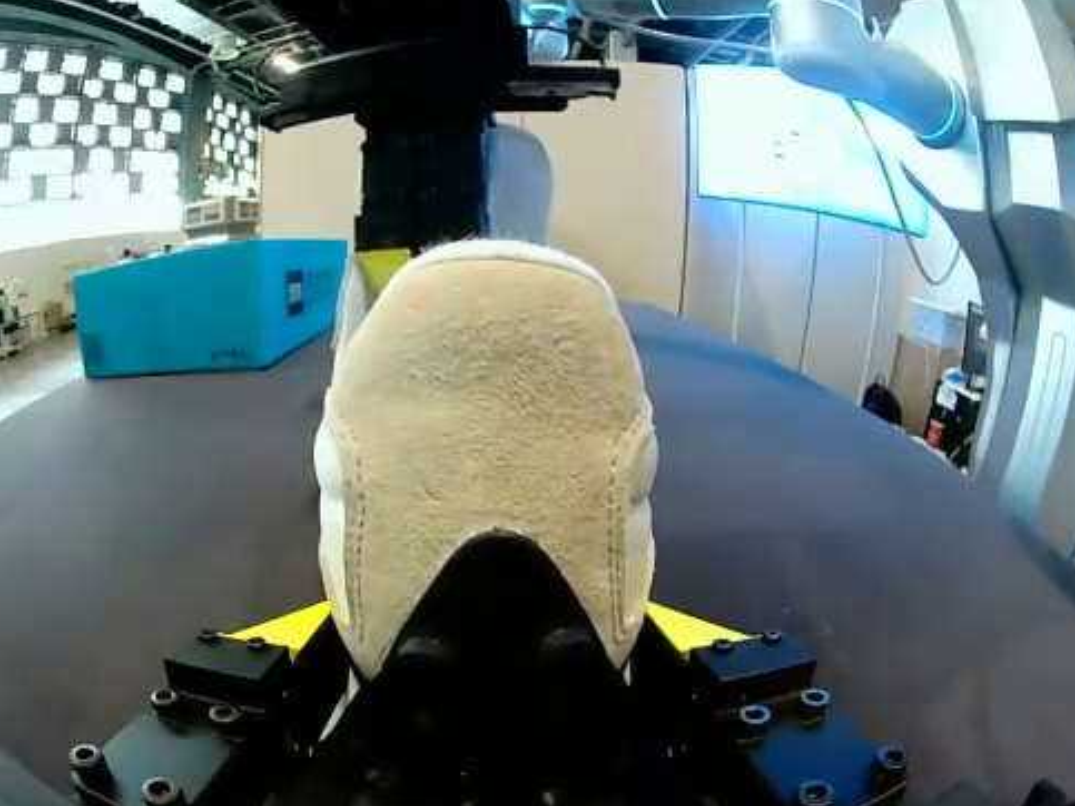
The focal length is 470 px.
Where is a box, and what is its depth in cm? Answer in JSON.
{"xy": [232, 306], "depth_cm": 43.1}
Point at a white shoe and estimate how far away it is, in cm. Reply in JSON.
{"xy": [488, 406], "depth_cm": 7.8}
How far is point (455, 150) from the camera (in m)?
0.138
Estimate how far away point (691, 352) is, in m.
0.574
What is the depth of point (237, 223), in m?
3.606
